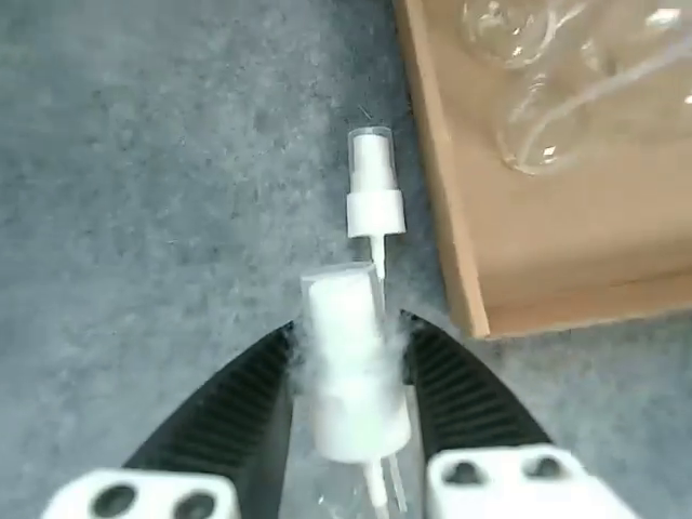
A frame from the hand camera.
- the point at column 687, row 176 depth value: 7.5 inches
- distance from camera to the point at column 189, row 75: 7.6 inches
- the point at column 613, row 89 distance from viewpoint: 7.4 inches
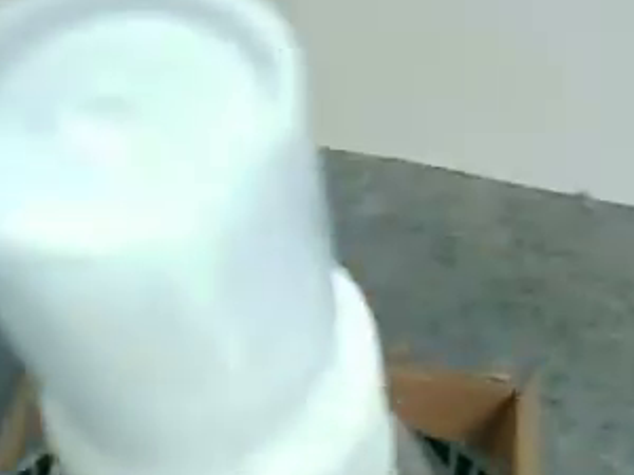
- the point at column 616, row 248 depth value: 15.1 inches
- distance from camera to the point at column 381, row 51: 14.8 inches
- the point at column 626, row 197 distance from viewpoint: 15.6 inches
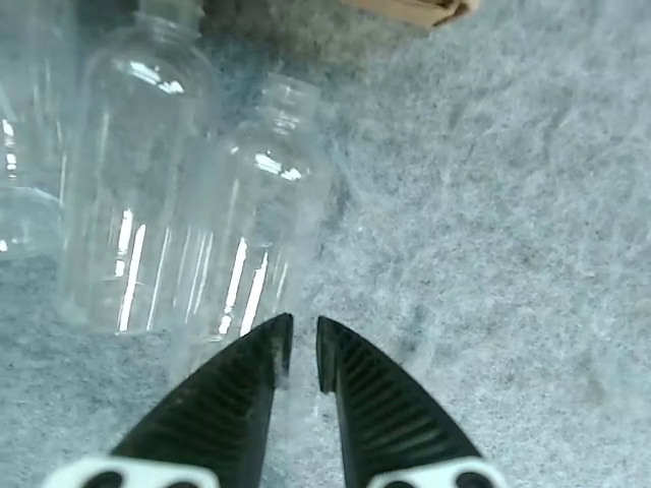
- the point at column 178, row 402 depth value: 3.6 inches
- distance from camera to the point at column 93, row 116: 6.5 inches
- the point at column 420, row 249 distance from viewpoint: 7.1 inches
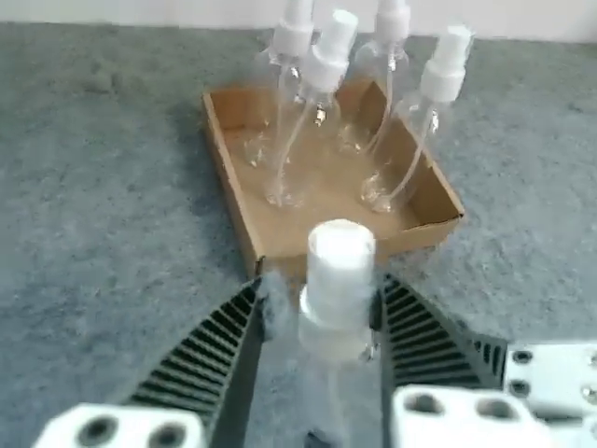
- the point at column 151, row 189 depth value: 13.4 inches
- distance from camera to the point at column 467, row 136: 17.1 inches
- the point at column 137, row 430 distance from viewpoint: 2.9 inches
